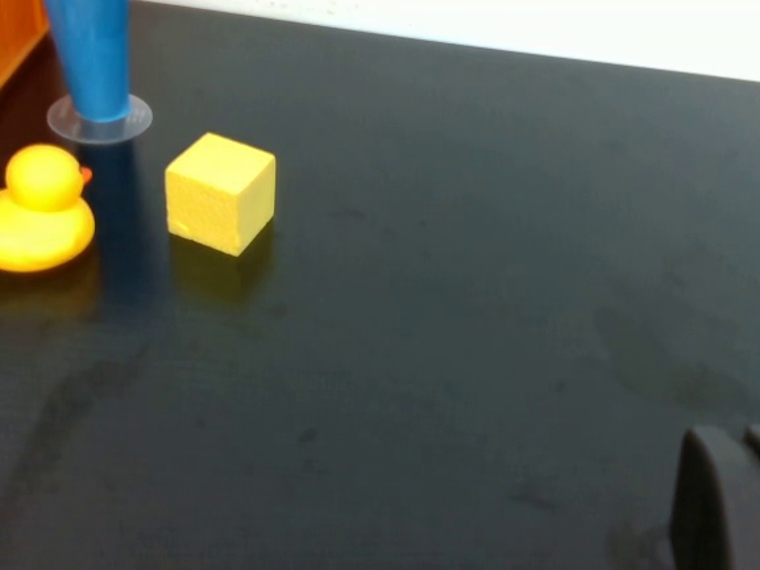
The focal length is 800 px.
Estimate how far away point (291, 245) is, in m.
0.434
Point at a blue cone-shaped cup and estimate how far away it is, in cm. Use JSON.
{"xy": [86, 24], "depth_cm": 44.0}
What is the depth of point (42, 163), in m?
0.385
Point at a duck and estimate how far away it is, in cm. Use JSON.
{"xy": [44, 208], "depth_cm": 38.8}
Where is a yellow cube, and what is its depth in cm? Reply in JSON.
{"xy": [220, 192], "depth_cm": 40.2}
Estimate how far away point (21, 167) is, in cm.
38.3
